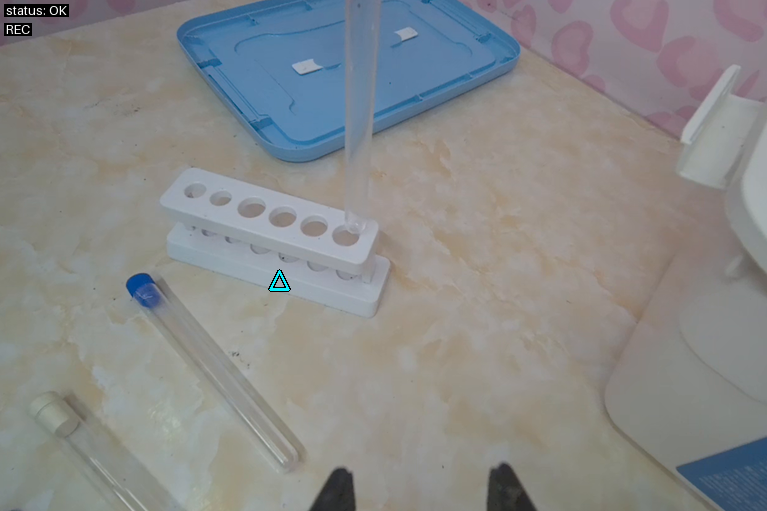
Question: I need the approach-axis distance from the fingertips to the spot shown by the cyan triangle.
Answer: ~191mm

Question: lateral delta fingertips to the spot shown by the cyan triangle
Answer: left by 95mm

